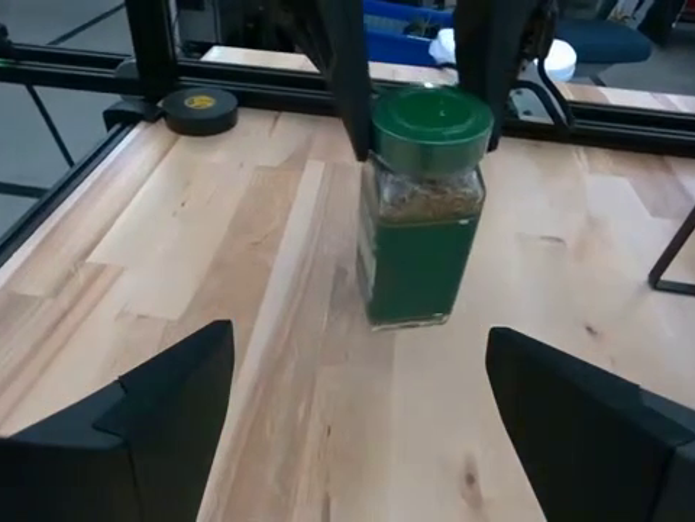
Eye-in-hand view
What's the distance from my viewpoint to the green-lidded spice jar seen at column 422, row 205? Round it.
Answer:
I'd say 18 cm.
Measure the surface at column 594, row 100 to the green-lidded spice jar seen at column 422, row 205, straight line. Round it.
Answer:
54 cm
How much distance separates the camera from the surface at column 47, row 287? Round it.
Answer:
30 cm or so.
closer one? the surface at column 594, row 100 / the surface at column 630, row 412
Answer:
Pretty sure it's the surface at column 630, row 412.
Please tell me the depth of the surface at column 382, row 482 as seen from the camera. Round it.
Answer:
I'd estimate 23 cm.
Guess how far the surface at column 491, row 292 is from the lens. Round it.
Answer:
Roughly 34 cm from the viewpoint.
